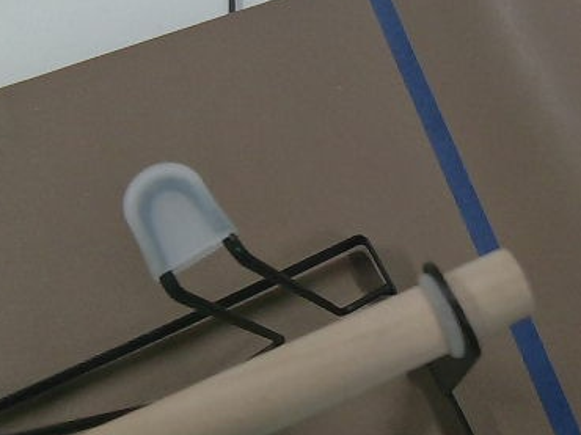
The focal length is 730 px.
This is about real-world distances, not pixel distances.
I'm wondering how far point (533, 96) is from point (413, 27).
Somewhere around 68mm.
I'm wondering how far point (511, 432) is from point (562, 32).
Somewhere around 188mm.
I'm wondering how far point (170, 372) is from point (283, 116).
Somewhere around 127mm.
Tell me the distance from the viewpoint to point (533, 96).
Its depth is about 333mm.
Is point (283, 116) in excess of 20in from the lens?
no
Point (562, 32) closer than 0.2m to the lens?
no
